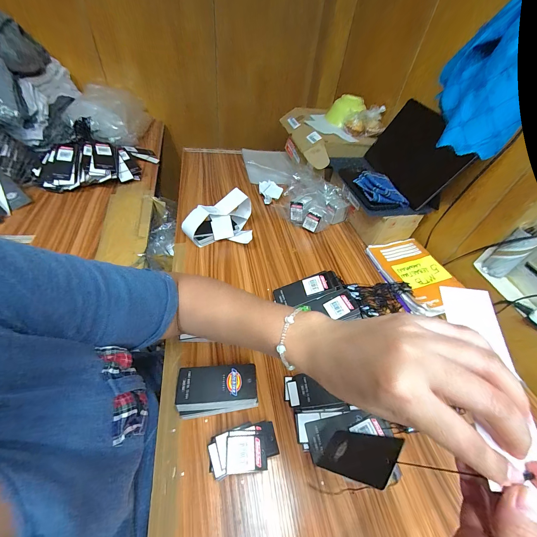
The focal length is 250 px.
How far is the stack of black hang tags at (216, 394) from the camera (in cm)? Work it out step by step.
Opposite edges: (175, 395), (257, 389)
Real size ~ 12.0 cm
Size in the image = sqrt((257 - 175)**2 + (395 - 389)**2) = 82 px
Depth = focal length * real size / size in the image = 250 * 12.0 / 82 = 36.6 cm
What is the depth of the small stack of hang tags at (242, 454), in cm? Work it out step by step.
Opposite edges: (208, 457), (277, 443)
Real size ~ 9.2 cm
Size in the image = sqrt((277 - 208)**2 + (457 - 443)**2) = 70 px
Depth = focal length * real size / size in the image = 250 * 9.2 / 70 = 32.9 cm
